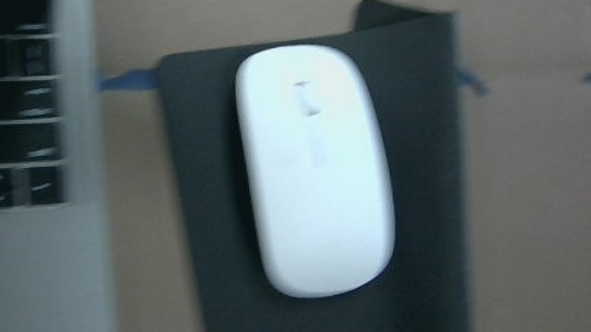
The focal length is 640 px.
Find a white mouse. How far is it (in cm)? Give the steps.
Location: (320, 182)
Edges: (297, 45), (337, 293)
Size in pixels = √((337 − 297)² + (293 − 45)²) = 251 px
Actual size ≈ 11.1 cm
Depth = focal length × actual size / size in pixels = 640 × 11.1 / 251 = 28.3 cm
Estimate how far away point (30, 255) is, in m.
0.270
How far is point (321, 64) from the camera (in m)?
0.292
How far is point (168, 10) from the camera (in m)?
0.302
